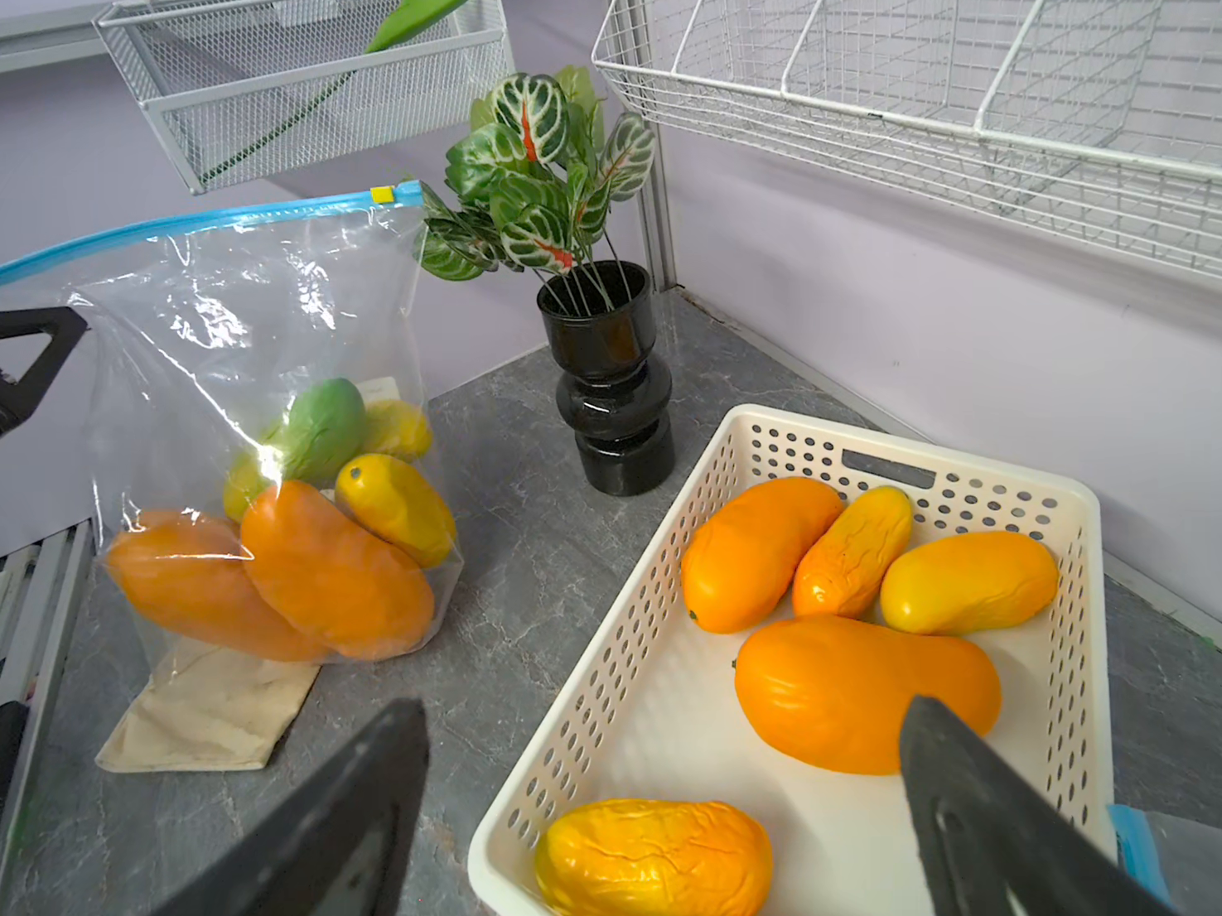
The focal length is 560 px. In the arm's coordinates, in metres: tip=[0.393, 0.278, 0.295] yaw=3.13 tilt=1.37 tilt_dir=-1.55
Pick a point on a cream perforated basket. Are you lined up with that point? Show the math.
Cream perforated basket: at (885, 445)
Where the gripper would land if it went straight down: below the image
Error right in the image ≈ 0.139 m
Error up in the image ≈ 0.267 m
Image right, in the arm's axes = (cos(yaw), sin(yaw)) = (cos(3.13), sin(3.13)) = (-1.000, 0.012)
Image up, in the arm's axes = (-sin(yaw), cos(yaw)) = (-0.012, -1.000)
Move = error right × image right + error up × image up = 0.139 × (-1.000, 0.012) + 0.267 × (-0.012, -1.000) = (-0.142, -0.265) m
New position = tip + move = (0.393, 0.278) + (-0.142, -0.265) = (0.251, 0.013) m
Distance to move = √((-0.142)² + (-0.265)²) = 0.301 m
Lined up (within 0.02 m)? 0.301 ≥ 0.02, so no
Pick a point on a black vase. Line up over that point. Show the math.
Black vase: at (619, 398)
Where the gripper would land if it went straight down: below the image
Error right in the image ≈ -0.058 m
Error up in the image ≈ 0.330 m
Image right, in the arm's axes = (cos(yaw), sin(yaw)) = (cos(3.13), sin(3.13)) = (-1.000, 0.012)
Image up, in the arm's axes = (-sin(yaw), cos(yaw)) = (-0.012, -1.000)
Move = error right × image right + error up × image up = -0.058 × (-1.000, 0.012) + 0.330 × (-0.012, -1.000) = (0.054, -0.331) m
New position = tip + move = (0.393, 0.278) + (0.054, -0.331) = (0.447, -0.053) m
Distance to move = √(0.054² + (-0.331)²) = 0.335 m
Lined up already (within 0.02 m)? 0.335 ≥ 0.02, so no
